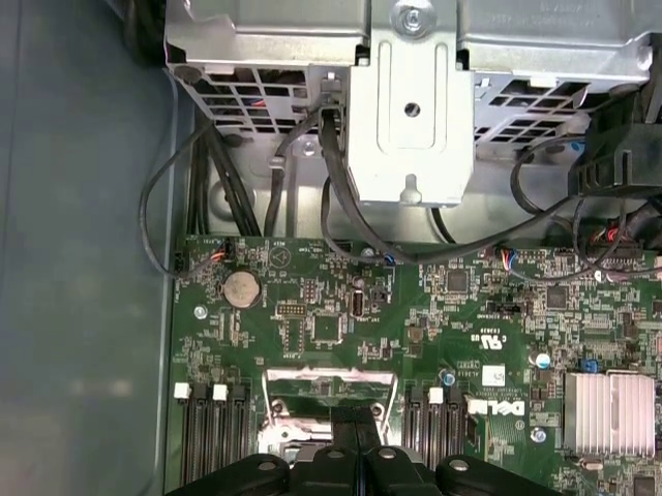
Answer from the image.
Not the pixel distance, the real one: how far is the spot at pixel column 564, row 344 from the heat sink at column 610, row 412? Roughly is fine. Approx. 42 millimetres.
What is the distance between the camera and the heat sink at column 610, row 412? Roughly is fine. Approx. 225 millimetres.
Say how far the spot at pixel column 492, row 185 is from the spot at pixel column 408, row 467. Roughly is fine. Approx. 197 millimetres.
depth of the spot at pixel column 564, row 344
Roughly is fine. Approx. 235 millimetres.
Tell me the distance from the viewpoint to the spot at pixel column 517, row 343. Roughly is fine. Approx. 235 millimetres.
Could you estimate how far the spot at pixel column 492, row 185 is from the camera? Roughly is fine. Approx. 253 millimetres.
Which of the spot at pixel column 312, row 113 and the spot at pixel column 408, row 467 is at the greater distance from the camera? The spot at pixel column 312, row 113.
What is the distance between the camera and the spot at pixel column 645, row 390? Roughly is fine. Approx. 225 millimetres.
